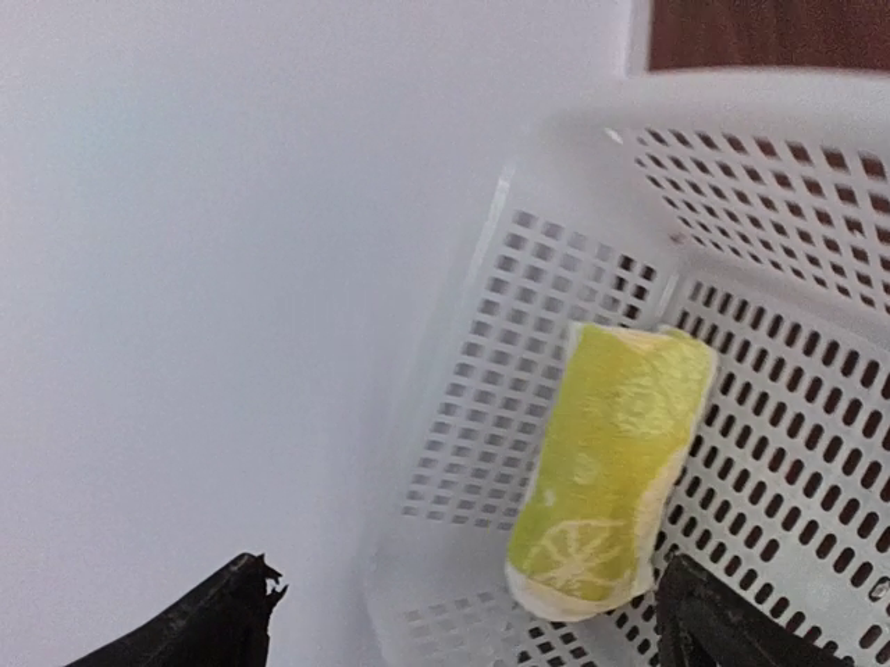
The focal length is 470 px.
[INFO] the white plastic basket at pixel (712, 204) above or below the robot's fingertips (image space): Above
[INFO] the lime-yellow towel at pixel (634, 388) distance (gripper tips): 103 mm
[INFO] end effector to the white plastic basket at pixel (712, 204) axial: 94 mm
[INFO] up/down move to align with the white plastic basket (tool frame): 73 mm up
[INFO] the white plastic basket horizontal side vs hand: Right
